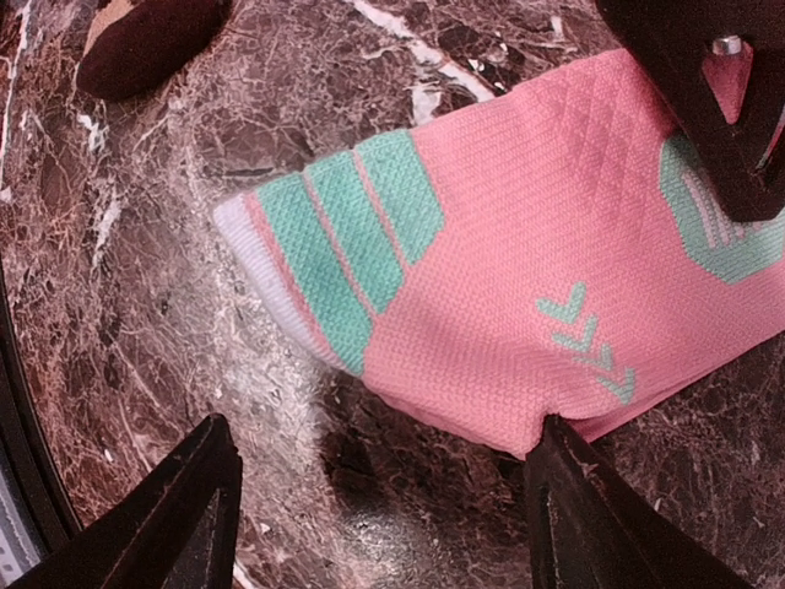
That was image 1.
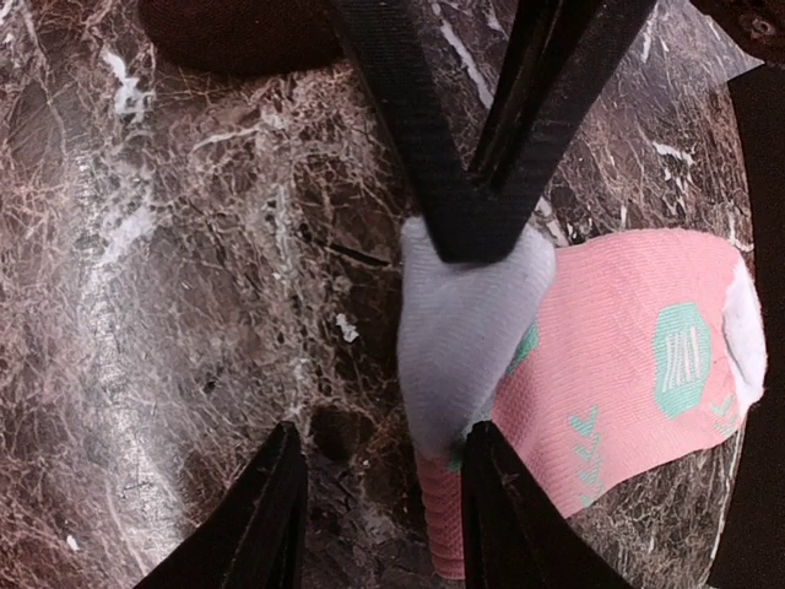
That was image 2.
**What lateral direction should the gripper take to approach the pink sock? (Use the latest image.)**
right

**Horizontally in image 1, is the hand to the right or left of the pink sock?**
left

